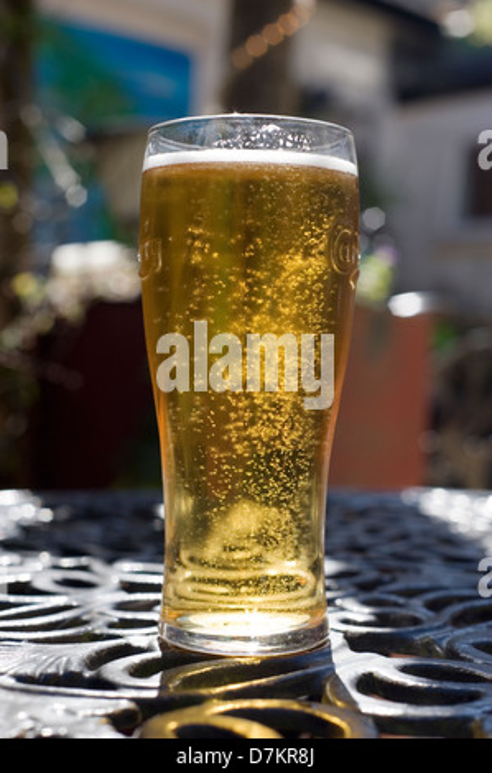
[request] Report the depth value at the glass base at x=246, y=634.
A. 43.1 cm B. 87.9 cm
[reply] A
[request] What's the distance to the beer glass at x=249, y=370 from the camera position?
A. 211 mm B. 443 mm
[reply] B
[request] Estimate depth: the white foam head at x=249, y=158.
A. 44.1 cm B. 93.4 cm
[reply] A
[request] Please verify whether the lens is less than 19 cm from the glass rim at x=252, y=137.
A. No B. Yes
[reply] A
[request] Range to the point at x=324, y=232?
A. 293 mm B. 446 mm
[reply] B
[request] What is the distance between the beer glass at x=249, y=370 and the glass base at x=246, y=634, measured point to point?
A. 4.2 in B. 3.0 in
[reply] B
